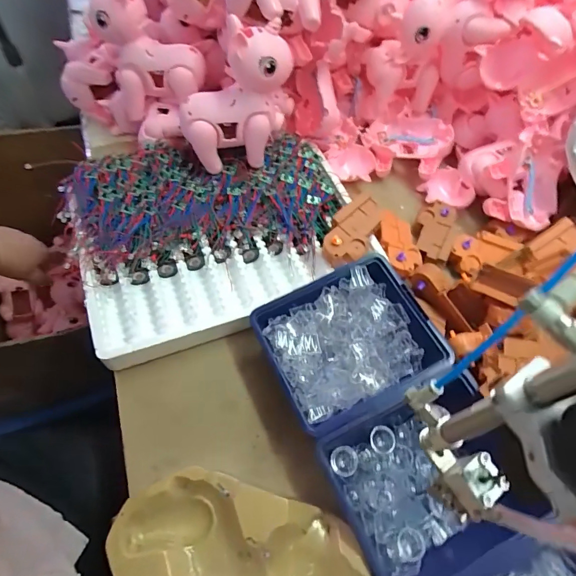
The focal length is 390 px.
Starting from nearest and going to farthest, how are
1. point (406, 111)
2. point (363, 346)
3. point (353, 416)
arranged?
1. point (353, 416)
2. point (363, 346)
3. point (406, 111)

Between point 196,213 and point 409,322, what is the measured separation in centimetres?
28.1

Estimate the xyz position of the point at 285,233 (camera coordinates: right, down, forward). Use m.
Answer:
(-0.003, -0.068, 0.489)

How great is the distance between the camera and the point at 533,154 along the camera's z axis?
1.672 ft

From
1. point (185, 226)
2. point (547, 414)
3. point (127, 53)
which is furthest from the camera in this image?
point (127, 53)

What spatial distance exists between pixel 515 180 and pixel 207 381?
0.47 m

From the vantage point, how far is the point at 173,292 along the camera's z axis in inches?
18.44

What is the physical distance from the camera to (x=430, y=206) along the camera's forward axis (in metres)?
0.55

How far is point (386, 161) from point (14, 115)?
1.34 m

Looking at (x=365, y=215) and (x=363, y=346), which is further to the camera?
(x=365, y=215)

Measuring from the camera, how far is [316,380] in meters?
0.40

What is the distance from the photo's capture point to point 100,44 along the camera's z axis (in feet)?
2.01

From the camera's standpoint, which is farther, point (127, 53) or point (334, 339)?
point (127, 53)

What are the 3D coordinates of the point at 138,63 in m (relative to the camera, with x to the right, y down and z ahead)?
(-0.204, -0.307, 0.537)

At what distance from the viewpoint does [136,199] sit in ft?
1.56

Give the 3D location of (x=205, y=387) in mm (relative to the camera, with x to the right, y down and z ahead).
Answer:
(-87, 106, 417)

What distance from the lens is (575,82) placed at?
0.51 metres

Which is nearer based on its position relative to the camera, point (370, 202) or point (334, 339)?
point (334, 339)

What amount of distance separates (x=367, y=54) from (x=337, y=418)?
528mm

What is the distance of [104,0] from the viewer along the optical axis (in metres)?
0.47

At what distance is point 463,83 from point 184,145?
0.41m

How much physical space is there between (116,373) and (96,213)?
190mm

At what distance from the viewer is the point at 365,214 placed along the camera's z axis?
19.13 inches
